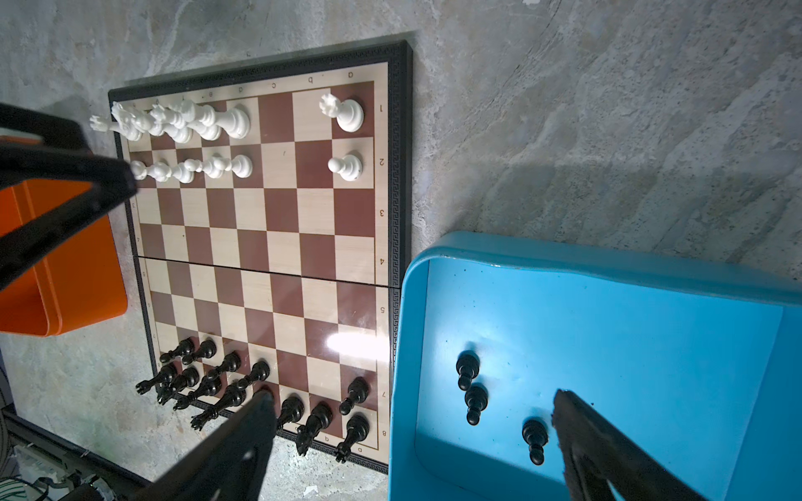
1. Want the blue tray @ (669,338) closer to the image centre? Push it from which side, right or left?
Right.
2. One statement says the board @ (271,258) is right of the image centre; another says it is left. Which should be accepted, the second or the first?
The second.
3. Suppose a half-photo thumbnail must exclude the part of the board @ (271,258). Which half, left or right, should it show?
Right.
